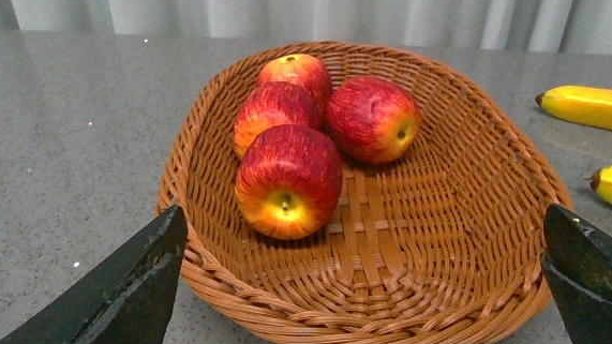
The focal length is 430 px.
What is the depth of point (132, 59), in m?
0.566
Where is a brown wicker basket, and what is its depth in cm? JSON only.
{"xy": [420, 273], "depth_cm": 25.7}
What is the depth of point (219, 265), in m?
0.188
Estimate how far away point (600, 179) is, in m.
0.333
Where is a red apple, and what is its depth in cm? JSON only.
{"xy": [272, 104], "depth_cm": 30.7}
